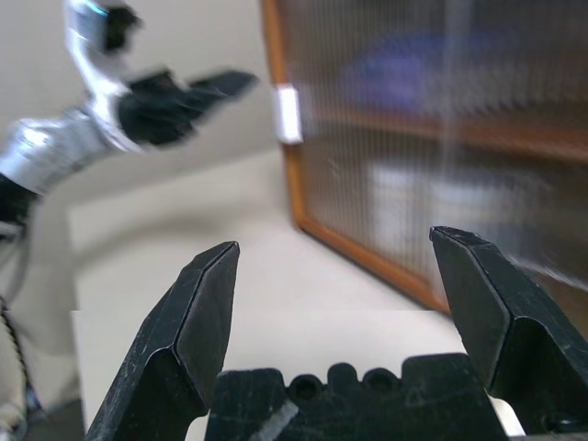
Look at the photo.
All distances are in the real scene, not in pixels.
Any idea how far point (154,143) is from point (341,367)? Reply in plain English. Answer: The vector from point (154,143) to point (341,367) has a length of 33.4 centimetres.
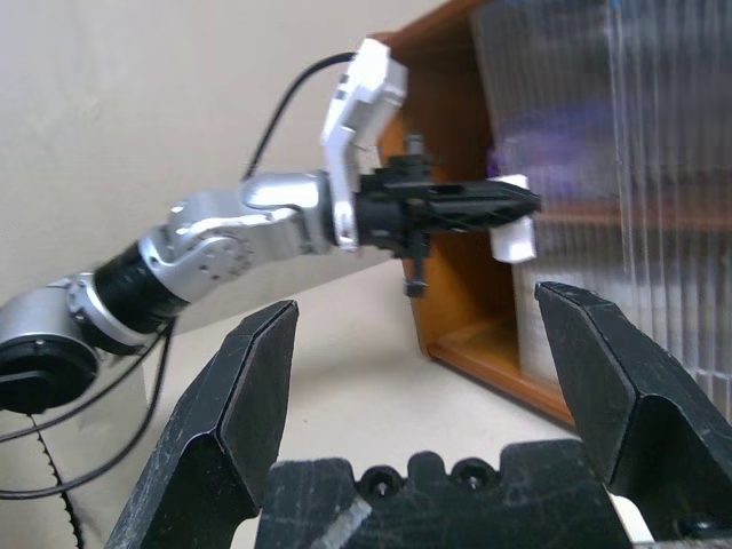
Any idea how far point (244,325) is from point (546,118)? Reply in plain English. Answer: The vector from point (244,325) to point (546,118) has a length of 24.1 centimetres.
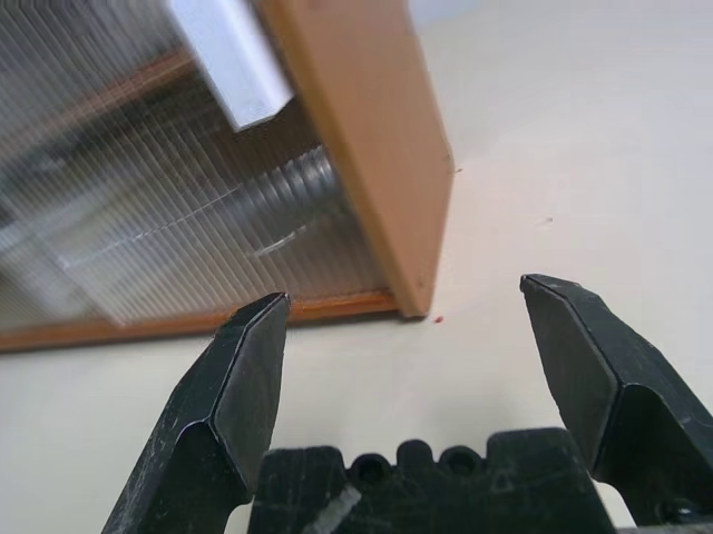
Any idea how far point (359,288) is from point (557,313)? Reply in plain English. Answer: The vector from point (359,288) to point (557,313) has a length of 14.2 centimetres.
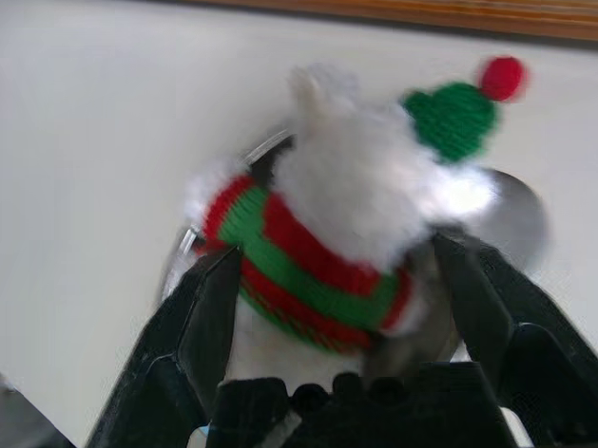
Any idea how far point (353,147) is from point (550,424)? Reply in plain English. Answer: The vector from point (353,147) to point (550,424) has a length of 6.8 centimetres.
